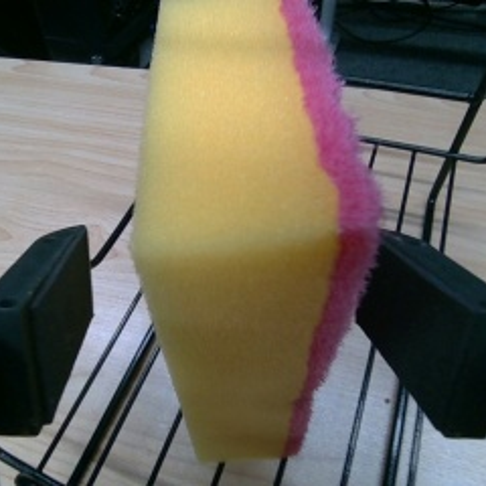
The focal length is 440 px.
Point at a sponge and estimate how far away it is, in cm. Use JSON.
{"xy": [254, 237], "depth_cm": 5.2}
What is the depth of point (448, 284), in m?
0.08
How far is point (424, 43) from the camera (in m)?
1.47
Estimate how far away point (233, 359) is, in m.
0.07
